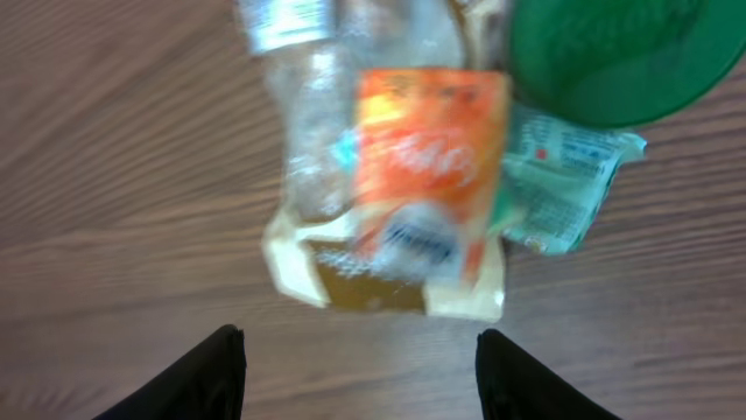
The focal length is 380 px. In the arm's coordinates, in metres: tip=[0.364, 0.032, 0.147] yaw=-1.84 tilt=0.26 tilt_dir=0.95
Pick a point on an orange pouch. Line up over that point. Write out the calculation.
Orange pouch: at (434, 110)
Where the gripper would land: (406, 249)
Error right in the image ≈ 0.007 m
Error up in the image ≈ 0.053 m
Image right, in the arm's axes = (cos(yaw), sin(yaw)) = (cos(-1.84), sin(-1.84)) = (-0.266, -0.964)
Image up, in the arm's axes = (-sin(yaw), cos(yaw)) = (0.964, -0.266)
Move = error right × image right + error up × image up = 0.007 × (-0.266, -0.964) + 0.053 × (0.964, -0.266) = (0.049, -0.021) m
New position = tip + move = (0.364, 0.032) + (0.049, -0.021) = (0.413, 0.011) m
Length of the move = √(0.049² + (-0.021)²) = 0.053 m
Lined up before moving (within 0.02 m)? 0.053 ≥ 0.02, so no
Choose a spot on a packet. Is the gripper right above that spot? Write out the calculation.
Packet: at (563, 159)
Where the gripper would land: (406, 249)
Error right in the image ≈ 0.064 m
Error up in the image ≈ 0.028 m
Image right, in the arm's axes = (cos(yaw), sin(yaw)) = (cos(-1.84), sin(-1.84)) = (-0.266, -0.964)
Image up, in the arm's axes = (-sin(yaw), cos(yaw)) = (0.964, -0.266)
Move = error right × image right + error up × image up = 0.064 × (-0.266, -0.964) + 0.028 × (0.964, -0.266) = (0.010, -0.069) m
New position = tip + move = (0.364, 0.032) + (0.010, -0.069) = (0.374, -0.037) m
Length of the move = √(0.010² + (-0.069)²) = 0.070 m
Lined up (within 0.02 m)? 0.070 ≥ 0.02, so no
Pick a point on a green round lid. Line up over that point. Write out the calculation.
Green round lid: at (614, 60)
Where the gripper would land: (406, 249)
Error right in the image ≈ 0.062 m
Error up in the image ≈ 0.069 m
Image right, in the arm's axes = (cos(yaw), sin(yaw)) = (cos(-1.84), sin(-1.84)) = (-0.266, -0.964)
Image up, in the arm's axes = (-sin(yaw), cos(yaw)) = (0.964, -0.266)
Move = error right × image right + error up × image up = 0.062 × (-0.266, -0.964) + 0.069 × (0.964, -0.266) = (0.050, -0.078) m
New position = tip + move = (0.364, 0.032) + (0.050, -0.078) = (0.414, -0.046) m
Length of the move = √(0.050² + (-0.078)²) = 0.093 m
Lined up before moving (within 0.02 m)? 0.093 ≥ 0.02, so no
